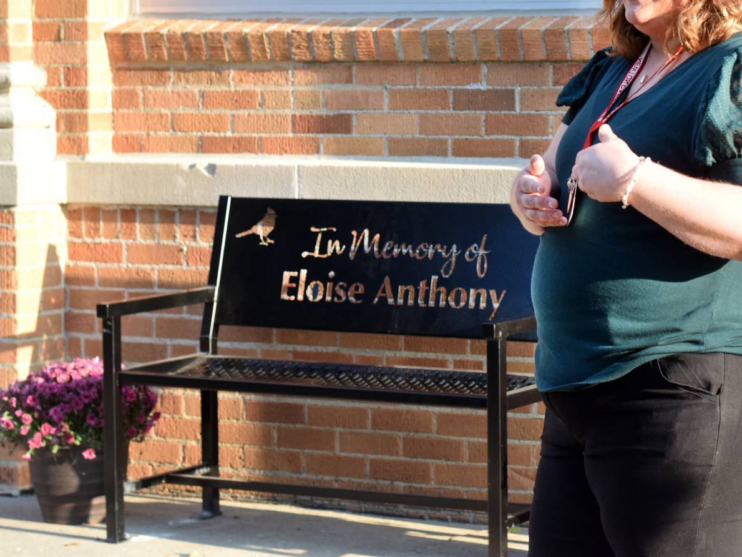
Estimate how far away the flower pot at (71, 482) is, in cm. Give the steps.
Edge pixels: (32, 486), (105, 486)
Real size: about 25.9 cm
Size in the image = 105 - 32 = 73 px
Focal length: about 1350 px
Depth = focal length * real size / size in the image = 1350 * 25.9 / 73 = 479.0 cm
